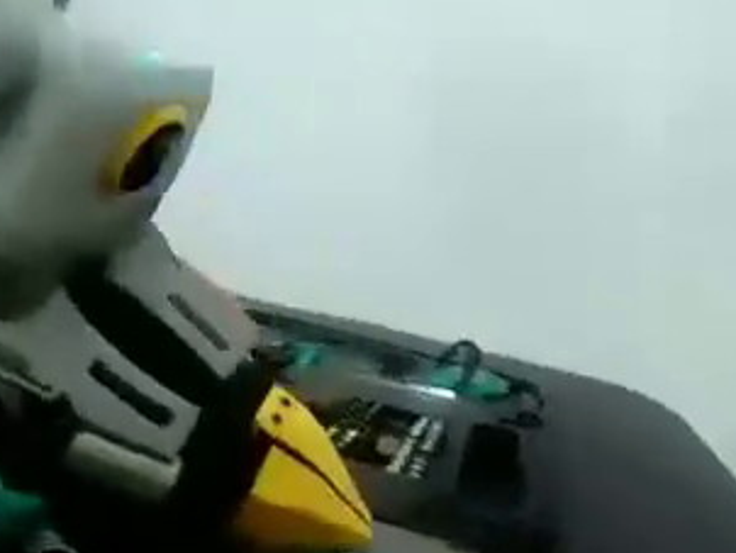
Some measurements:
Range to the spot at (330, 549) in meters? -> 0.150
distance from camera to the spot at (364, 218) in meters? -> 0.685
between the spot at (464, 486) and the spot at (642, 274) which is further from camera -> spot at (642, 274)
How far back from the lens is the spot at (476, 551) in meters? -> 0.160
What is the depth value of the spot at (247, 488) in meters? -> 0.131
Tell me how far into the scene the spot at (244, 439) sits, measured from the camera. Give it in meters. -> 0.145
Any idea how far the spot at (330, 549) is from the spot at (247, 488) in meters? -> 0.041
